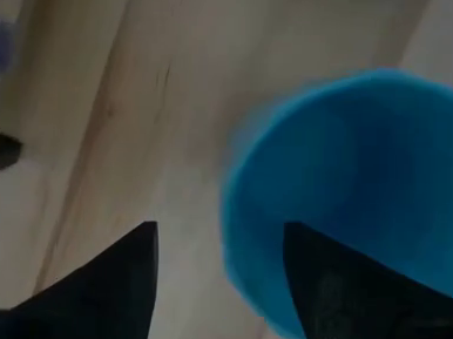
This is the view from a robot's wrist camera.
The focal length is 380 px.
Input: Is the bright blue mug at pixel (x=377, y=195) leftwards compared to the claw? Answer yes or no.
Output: No
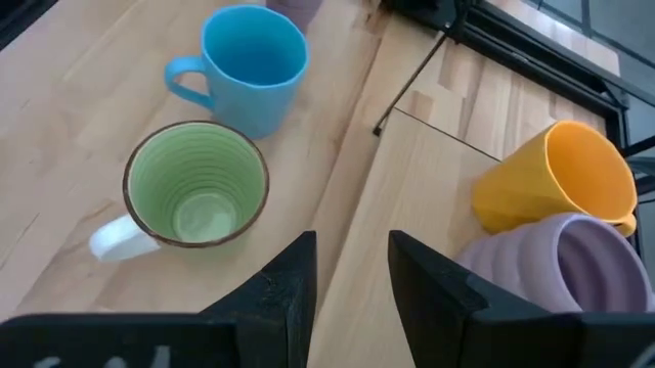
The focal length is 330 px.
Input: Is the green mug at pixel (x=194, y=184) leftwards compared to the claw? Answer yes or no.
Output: Yes
